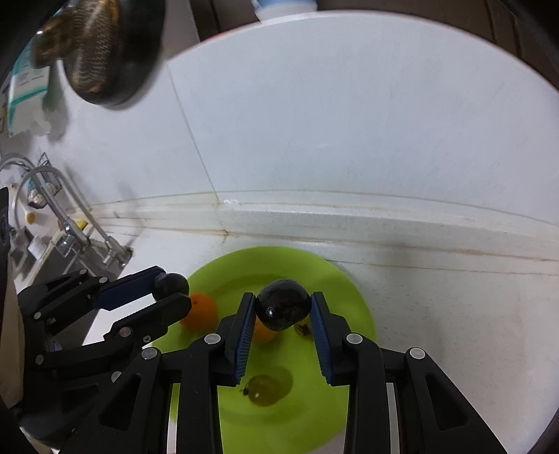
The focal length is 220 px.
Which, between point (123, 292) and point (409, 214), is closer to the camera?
point (123, 292)

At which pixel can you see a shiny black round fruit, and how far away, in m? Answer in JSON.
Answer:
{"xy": [283, 309], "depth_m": 0.107}

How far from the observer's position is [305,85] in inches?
5.76

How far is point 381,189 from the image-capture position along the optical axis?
0.202 m

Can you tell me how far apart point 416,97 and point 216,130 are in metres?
0.197

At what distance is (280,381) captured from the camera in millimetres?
153

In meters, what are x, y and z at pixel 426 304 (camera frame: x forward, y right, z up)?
(0.175, 0.145, -0.065)

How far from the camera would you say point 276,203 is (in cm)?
25.3

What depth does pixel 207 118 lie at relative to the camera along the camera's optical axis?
19.0 centimetres

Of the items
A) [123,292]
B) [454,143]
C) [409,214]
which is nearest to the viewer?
[123,292]

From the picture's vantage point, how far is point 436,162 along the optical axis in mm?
157

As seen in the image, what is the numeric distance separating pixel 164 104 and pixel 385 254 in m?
0.308

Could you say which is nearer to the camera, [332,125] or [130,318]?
[130,318]

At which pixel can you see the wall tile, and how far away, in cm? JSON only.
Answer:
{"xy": [349, 122], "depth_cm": 16.1}

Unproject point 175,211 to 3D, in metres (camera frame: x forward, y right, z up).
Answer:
(0.303, -0.167, 0.044)

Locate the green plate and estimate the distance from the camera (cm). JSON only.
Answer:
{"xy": [280, 265], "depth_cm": 22.4}

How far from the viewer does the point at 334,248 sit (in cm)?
25.0

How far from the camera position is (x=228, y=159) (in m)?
0.225

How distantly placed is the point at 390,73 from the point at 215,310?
0.860 ft

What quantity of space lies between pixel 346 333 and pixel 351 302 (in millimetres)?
104

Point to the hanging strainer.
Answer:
(91,52)
